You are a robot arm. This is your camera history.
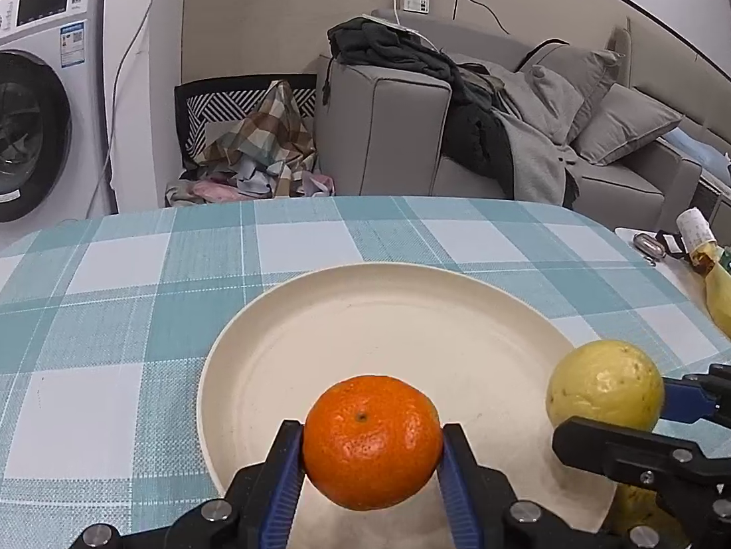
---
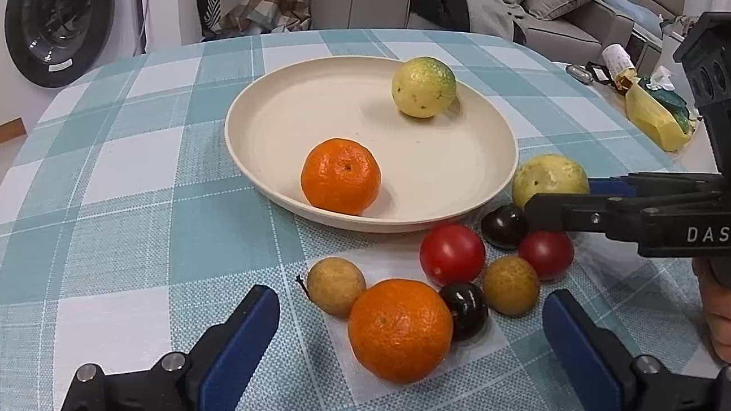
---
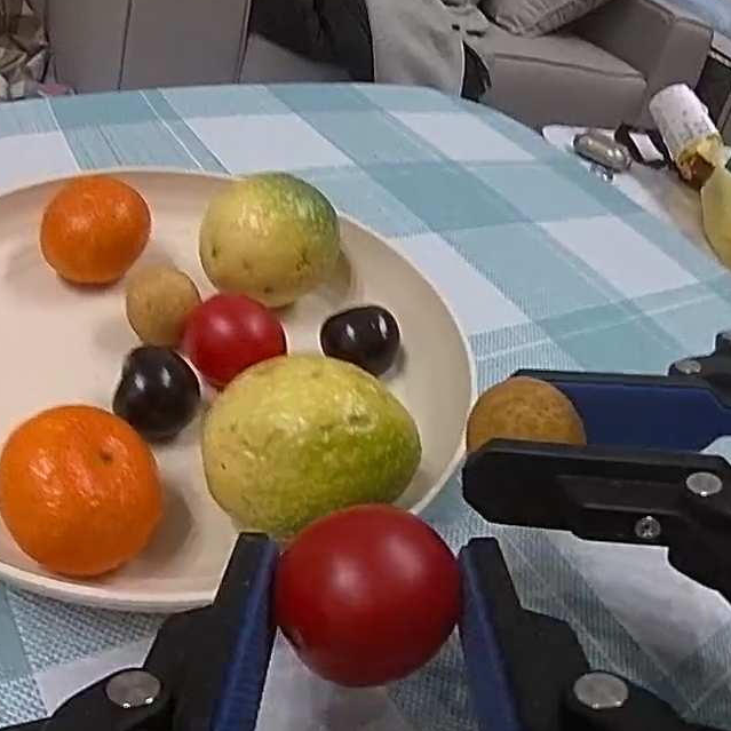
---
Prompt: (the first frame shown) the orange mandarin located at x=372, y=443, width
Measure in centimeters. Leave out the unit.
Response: 3.9

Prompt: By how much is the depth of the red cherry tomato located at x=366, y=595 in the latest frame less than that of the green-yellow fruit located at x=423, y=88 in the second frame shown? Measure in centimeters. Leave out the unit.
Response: 13.8

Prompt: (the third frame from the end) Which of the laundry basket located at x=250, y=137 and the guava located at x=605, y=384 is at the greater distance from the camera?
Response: laundry basket

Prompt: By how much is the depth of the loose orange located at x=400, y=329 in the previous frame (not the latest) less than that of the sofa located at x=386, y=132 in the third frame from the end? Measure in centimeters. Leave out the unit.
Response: 70.2

